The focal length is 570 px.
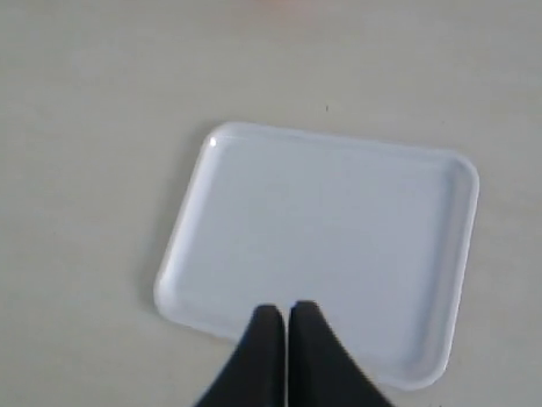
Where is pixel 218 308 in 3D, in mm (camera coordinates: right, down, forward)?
(-47, 95, 519)

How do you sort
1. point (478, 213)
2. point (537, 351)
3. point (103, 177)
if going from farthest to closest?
point (103, 177) → point (478, 213) → point (537, 351)

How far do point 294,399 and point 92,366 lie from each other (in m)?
0.487

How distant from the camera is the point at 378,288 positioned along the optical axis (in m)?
0.482

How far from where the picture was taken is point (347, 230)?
0.508 m

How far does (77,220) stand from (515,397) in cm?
43.8

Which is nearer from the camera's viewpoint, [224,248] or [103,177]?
[224,248]

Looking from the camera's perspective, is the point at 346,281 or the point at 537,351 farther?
the point at 346,281

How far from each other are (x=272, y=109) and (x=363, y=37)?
118 millimetres

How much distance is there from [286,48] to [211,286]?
0.260m

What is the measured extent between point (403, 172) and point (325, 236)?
9.1 centimetres

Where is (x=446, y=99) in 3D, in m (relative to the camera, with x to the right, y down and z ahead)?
(0.162, -0.096, 0.525)

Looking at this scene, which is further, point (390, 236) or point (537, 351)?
point (390, 236)

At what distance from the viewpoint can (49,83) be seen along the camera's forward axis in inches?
27.10

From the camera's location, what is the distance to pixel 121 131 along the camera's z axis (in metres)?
0.628

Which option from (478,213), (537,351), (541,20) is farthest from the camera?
(541,20)

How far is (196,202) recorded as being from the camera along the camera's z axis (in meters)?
0.562

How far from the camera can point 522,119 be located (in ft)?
1.628

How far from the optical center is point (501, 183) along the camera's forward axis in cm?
48.3

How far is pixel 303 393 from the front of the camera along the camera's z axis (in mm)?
86

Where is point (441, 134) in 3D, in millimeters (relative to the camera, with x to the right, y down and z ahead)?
(154, -63, 514)

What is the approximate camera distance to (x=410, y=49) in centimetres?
55.5

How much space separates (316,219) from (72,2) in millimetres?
447
